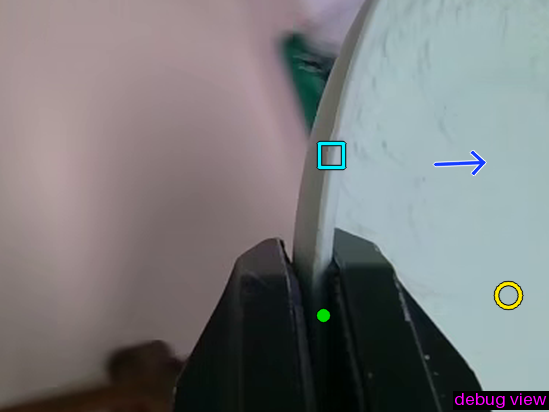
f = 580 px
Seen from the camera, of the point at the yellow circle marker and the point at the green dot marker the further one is the point at the yellow circle marker.
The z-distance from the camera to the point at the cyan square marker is 83 mm.
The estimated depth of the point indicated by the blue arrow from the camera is 142 mm.
